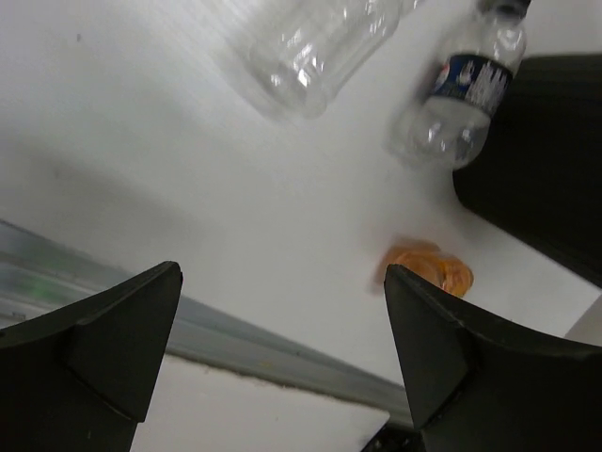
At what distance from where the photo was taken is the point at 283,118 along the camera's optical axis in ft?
0.973

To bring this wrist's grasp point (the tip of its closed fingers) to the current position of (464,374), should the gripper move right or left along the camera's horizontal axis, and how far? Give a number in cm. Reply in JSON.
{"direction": "right", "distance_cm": 4.2}

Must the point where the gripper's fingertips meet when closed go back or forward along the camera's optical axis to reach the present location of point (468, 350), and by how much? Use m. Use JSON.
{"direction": "back", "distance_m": 0.072}

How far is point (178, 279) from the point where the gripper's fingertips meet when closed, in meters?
0.042

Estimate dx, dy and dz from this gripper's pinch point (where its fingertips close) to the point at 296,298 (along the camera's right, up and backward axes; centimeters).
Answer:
(0.8, -5.6, -23.9)

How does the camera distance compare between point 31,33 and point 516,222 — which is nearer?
point 31,33

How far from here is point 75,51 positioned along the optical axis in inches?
8.78

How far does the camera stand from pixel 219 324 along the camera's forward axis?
363 millimetres

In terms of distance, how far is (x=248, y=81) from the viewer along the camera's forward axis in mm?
273

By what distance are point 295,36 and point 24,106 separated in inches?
7.35

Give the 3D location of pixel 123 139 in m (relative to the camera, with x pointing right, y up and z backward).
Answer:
(-0.118, 0.062, -0.255)

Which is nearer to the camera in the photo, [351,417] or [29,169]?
[29,169]

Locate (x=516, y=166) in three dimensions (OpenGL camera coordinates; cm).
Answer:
(20.3, 5.8, -33.4)

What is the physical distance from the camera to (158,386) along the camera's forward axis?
1.166ft

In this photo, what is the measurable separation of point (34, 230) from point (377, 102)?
289mm

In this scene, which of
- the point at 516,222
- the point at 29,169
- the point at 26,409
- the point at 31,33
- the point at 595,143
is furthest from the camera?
the point at 516,222

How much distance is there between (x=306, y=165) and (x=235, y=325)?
17.4 centimetres

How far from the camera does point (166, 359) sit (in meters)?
0.347

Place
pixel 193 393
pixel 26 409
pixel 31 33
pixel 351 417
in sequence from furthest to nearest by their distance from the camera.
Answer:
pixel 351 417, pixel 193 393, pixel 31 33, pixel 26 409

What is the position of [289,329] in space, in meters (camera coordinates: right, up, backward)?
(-0.005, -0.108, -0.403)

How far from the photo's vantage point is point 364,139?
0.338 m

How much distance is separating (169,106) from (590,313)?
910 millimetres

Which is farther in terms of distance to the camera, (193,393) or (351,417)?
(351,417)

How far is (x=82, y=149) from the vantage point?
24.7cm

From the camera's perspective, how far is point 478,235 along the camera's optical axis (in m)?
0.474

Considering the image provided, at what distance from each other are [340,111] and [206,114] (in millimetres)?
114

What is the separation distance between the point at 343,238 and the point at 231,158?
0.147m
